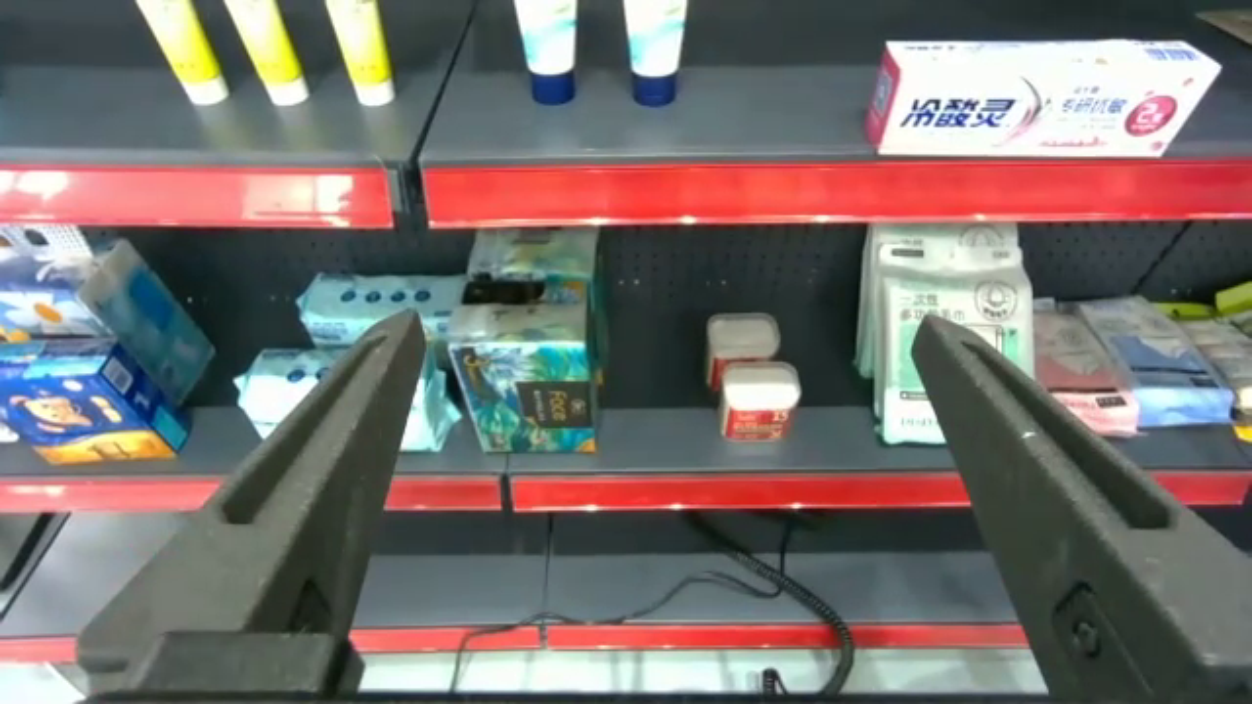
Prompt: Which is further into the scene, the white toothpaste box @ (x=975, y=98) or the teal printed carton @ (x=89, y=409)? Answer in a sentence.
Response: The more distant is the teal printed carton.

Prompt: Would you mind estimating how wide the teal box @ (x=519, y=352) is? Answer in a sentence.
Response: I'd put it at 13.1 centimetres.

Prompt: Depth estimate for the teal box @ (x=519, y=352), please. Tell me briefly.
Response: Roughly 60.1 centimetres from the viewpoint.

